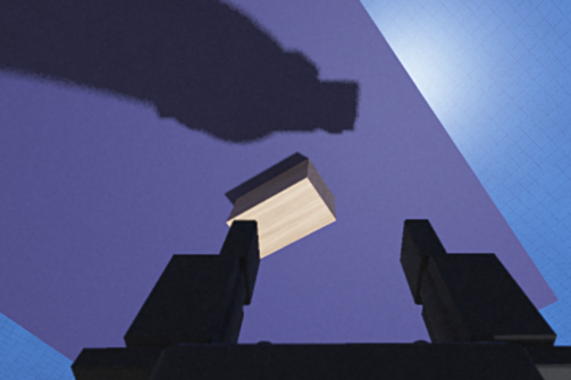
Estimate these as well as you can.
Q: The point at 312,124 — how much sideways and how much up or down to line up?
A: left 0.8 cm, then up 1.6 cm
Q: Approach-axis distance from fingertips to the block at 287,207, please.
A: roughly 8.4 cm
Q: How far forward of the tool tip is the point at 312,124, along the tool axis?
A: roughly 11.7 cm
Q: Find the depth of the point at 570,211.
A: roughly 27.0 cm
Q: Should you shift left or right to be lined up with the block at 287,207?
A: left
